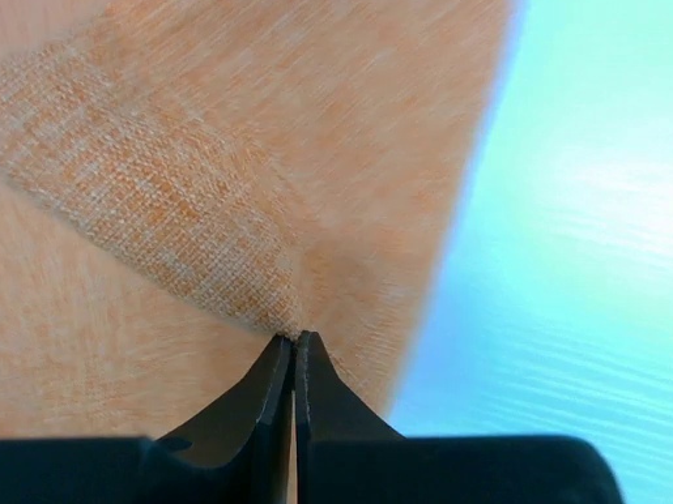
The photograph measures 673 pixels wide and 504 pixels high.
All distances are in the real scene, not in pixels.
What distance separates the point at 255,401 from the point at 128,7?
14.6 cm

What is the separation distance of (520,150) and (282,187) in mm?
81

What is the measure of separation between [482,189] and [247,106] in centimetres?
8.5

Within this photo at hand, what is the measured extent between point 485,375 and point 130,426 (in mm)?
135

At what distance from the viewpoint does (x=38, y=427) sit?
0.198 meters

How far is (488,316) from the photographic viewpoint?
17.7 cm

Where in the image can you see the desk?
[601, 222]

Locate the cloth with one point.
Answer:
[158, 196]

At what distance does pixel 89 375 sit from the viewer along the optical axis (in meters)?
0.194

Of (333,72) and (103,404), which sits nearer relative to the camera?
(333,72)

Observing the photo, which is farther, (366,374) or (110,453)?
(366,374)

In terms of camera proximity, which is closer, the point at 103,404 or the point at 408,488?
the point at 408,488

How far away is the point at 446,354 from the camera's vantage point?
0.590ft

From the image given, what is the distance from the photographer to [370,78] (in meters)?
0.173

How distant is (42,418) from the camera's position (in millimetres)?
198

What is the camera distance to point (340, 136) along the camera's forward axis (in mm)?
177

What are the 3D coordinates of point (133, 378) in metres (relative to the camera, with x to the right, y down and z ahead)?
(-0.078, 0.049, 0.194)

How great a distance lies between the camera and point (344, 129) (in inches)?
6.96

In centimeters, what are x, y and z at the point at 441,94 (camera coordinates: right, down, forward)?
(3.4, -5.1, 17.1)
